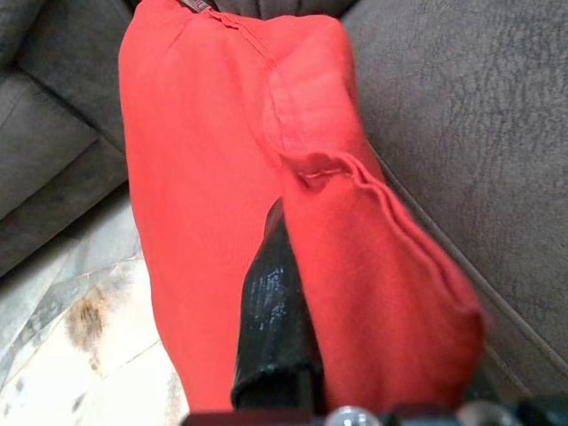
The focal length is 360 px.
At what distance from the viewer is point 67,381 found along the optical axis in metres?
0.734

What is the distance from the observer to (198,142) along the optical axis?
0.140 meters

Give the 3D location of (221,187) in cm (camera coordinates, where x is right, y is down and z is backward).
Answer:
(-2.1, -0.7, -12.3)

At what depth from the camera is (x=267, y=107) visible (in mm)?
93

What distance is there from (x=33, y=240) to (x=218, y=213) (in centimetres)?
99.8

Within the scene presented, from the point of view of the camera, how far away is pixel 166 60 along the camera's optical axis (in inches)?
6.94

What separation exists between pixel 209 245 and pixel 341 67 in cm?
7.4

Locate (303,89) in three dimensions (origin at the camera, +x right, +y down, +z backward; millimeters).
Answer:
(4, -28, -85)

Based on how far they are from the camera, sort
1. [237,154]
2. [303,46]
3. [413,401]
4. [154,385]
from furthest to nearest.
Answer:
[154,385] > [237,154] > [303,46] > [413,401]

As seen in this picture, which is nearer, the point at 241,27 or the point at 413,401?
the point at 413,401

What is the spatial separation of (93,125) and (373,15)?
769 millimetres

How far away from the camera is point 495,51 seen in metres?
0.126

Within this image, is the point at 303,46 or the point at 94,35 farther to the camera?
the point at 94,35

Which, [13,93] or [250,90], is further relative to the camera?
[13,93]

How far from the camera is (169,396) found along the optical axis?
0.593 metres

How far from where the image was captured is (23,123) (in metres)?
0.709

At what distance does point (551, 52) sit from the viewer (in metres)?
0.113

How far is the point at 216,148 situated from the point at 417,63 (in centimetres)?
9.0

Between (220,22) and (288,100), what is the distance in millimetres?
83

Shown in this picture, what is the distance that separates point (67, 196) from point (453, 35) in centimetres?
93.7

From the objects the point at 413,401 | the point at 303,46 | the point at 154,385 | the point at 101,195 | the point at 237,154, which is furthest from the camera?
the point at 101,195

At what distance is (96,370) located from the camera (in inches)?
28.06

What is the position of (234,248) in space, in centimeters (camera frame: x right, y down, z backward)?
(-1.6, 1.2, -11.5)
